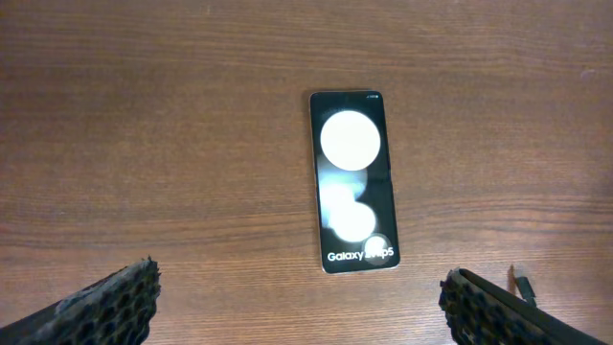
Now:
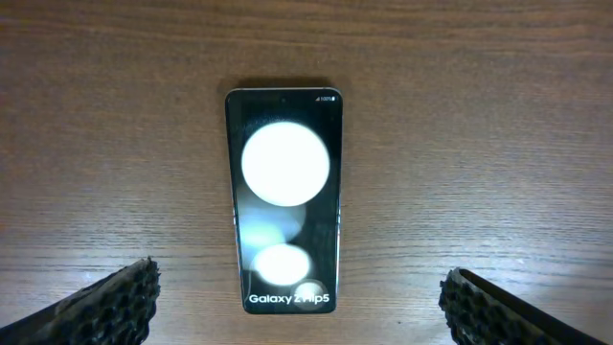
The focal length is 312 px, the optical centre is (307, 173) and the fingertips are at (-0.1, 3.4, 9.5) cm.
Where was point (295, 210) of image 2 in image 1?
[359, 173]
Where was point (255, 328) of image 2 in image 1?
[330, 296]
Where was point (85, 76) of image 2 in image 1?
[215, 90]
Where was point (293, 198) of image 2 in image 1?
[357, 164]
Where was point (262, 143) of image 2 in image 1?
[334, 125]
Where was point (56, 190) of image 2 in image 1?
[176, 170]
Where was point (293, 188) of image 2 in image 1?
[356, 155]
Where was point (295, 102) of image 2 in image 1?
[354, 98]
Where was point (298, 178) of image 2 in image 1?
[359, 148]
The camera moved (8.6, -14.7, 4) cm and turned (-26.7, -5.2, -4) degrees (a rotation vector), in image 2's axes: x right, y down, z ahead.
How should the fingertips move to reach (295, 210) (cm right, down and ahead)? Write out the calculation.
In image 1: (359, 173)
Lens distortion: small
Corrected for the turn = (359, 173) rotated by (26.7, 5.2, 4) degrees = (403, 20)
Parallax in y = 20 - 210 = -190 px
Pixels from centre = 20 - 173 = -153 px
Depth = (focal length * move down - pixels from centre * move ahead) / parallax = (312 * (-14.7) - (-153) * 4) / (-190) = (-4586.4 - (-612)) / (-190) = -3974.4 / (-190) = 20.9 cm
Right of the camera = (x - centre x) * depth / focal length = (295 - 307) * 20.9 / 312 = -0.8 cm
Down from the camera = (y - centre y) * depth / focal length = (210 - 173) * 20.9 / 312 = 2.5 cm
From the fingertips = (right, down, depth) - fingertips = (-0.8, 2.5, 20.9) - (-0.1, 3.4, 9.5) = (-0.7, -0.9, 11.4) cm
Would the fingertips close on that exact spot? no
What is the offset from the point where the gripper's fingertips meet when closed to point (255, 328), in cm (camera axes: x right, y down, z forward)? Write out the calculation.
In image 1: (330, 296)
Lens distortion: small
Corrected for the turn = (330, 296) rotated by (26.7, 5.2, 4) degrees = (353, 147)
Parallax in y = 147 - 328 = -181 px
Pixels from centre = 147 - 173 = -26 px
Depth = (focal length * move down - pixels from centre * move ahead) / parallax = (312 * (-14.7) - (-26) * 4) / (-181) = (-4586.4 - (-104)) / (-181) = -4482.4 / (-181) = 24.8 cm
Right of the camera = (x - centre x) * depth / focal length = (255 - 307) * 24.8 / 312 = -4.1 cm
Down from the camera = (y - centre y) * depth / focal length = (328 - 173) * 24.8 / 312 = 12.3 cm
From the fingertips = (right, down, depth) - fingertips = (-4.1, 12.3, 24.8) - (-0.1, 3.4, 9.5) = (-4.0, 8.9, 15.3) cm
Would the fingertips close on that exact spot? no
